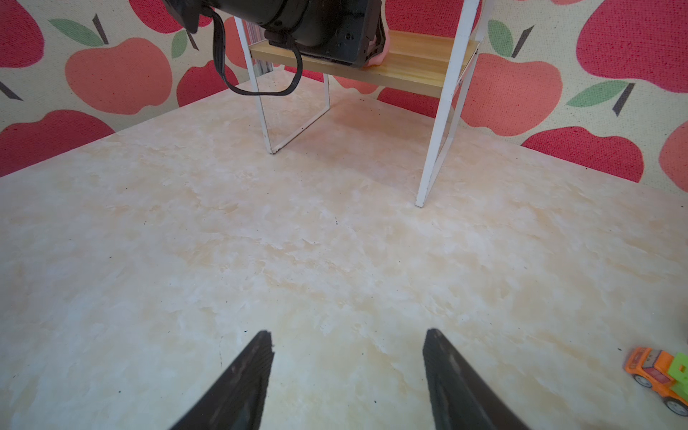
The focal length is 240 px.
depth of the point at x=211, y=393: 2.5in
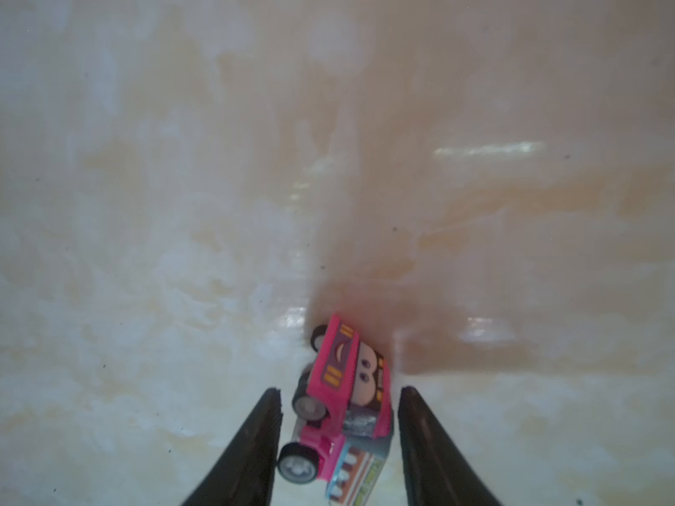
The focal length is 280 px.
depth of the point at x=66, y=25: 3.4in
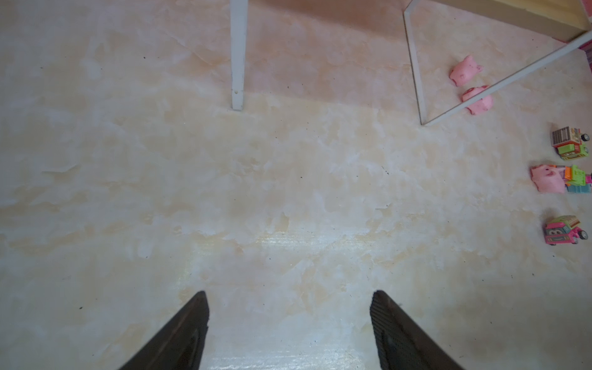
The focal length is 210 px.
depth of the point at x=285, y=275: 9.1in
